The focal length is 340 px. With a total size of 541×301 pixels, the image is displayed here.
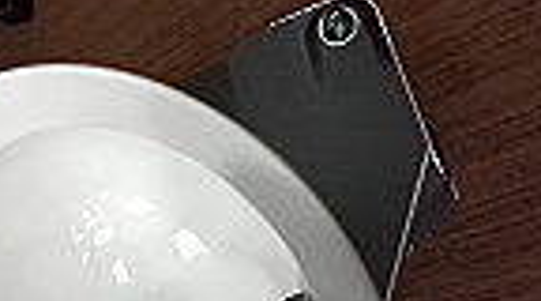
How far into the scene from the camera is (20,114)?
0.142 meters

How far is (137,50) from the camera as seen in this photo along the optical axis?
2.938 feet

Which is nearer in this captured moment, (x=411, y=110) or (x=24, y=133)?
(x=24, y=133)

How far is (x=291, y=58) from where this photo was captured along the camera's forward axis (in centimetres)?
46.9

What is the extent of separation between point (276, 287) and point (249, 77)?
387mm

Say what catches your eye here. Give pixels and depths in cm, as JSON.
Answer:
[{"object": "white bowl", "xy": [122, 212], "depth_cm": 16.3}]

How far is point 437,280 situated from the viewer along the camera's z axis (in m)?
0.625

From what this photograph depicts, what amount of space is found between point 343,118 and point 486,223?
1.201 feet

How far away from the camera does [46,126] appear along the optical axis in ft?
0.476

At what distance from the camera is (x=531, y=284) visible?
57.5cm

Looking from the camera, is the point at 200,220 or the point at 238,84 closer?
the point at 200,220

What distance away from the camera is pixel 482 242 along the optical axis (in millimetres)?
591

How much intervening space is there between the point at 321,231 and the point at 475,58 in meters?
0.629

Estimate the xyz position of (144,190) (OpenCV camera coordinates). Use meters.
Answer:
(-0.060, 0.019, 0.161)

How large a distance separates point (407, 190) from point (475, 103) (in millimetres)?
331

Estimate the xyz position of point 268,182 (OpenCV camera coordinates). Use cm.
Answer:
(-0.1, 1.1, 11.9)

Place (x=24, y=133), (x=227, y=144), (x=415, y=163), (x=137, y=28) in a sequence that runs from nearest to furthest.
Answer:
(x=227, y=144), (x=24, y=133), (x=415, y=163), (x=137, y=28)

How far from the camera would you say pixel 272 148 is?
0.463 m
